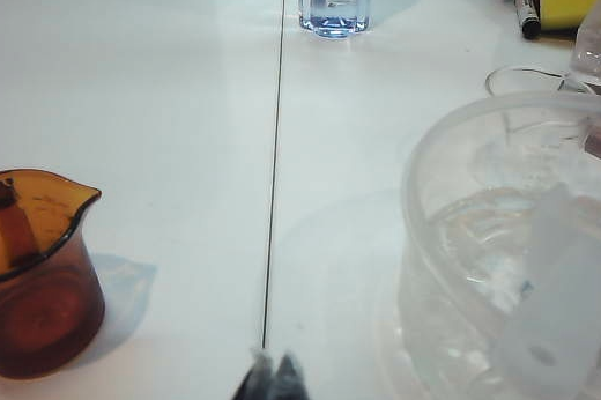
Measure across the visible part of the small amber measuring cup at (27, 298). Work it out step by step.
Real size: about 8.1 cm
Edges: (27, 169), (27, 378)
Size in the image = 378 - 169 = 209 px
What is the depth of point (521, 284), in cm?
23.4
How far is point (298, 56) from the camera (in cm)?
42.1
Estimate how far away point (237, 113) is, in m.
0.35
